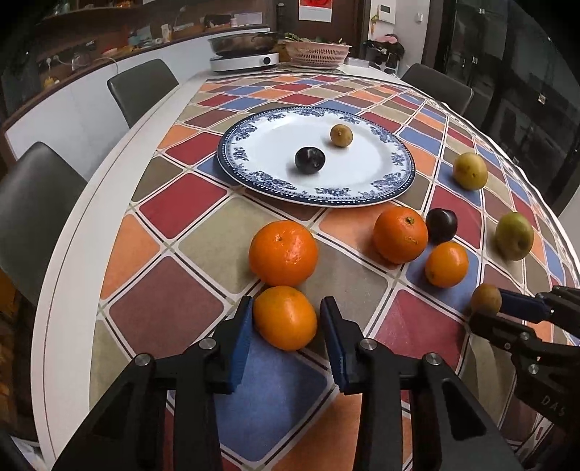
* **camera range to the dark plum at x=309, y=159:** 7.3 inches
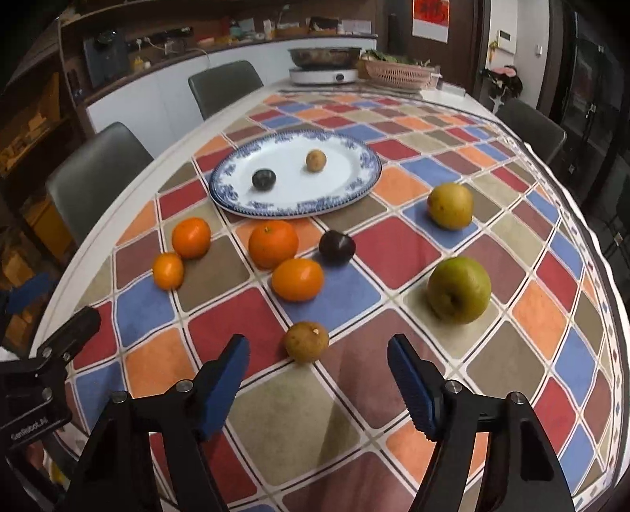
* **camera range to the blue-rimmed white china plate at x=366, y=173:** 10.8 inches
